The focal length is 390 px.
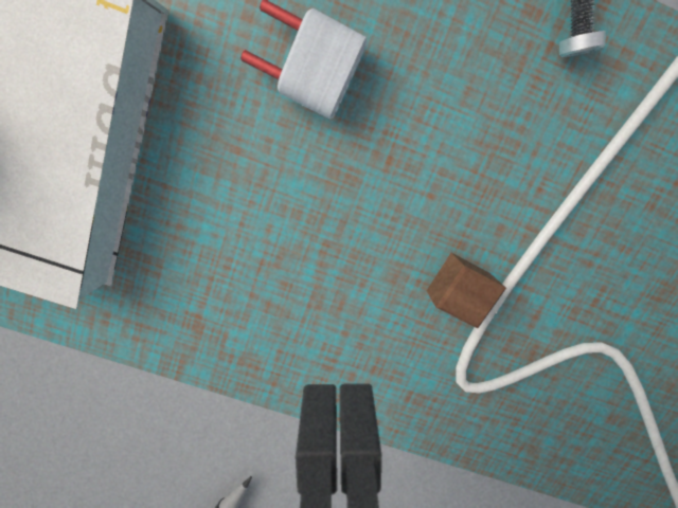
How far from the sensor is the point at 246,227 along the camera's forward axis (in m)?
0.180

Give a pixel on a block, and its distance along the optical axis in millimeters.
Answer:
[465,290], 165 millimeters

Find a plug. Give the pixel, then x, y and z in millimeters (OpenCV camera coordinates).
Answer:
[314,59], at (-9, -71, 142)

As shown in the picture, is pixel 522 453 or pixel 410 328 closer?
pixel 410 328

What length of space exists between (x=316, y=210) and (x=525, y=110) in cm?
9.9

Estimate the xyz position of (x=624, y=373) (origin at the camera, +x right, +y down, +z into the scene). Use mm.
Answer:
(146, 61, 199)

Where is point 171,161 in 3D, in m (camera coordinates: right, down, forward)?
(-0.074, -0.041, 0.171)

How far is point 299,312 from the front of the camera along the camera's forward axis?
0.192 meters

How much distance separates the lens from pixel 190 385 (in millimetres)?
205

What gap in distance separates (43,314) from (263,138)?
14.1 centimetres

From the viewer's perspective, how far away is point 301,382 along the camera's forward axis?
204 mm

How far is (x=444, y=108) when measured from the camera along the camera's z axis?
16.5 centimetres

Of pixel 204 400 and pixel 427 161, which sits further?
pixel 204 400

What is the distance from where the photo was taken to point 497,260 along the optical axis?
18.5cm

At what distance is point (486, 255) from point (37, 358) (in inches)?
9.10

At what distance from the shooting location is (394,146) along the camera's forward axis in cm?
16.9

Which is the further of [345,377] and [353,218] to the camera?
[345,377]

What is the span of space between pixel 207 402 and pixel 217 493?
6.2cm

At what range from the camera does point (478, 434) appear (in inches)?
8.42
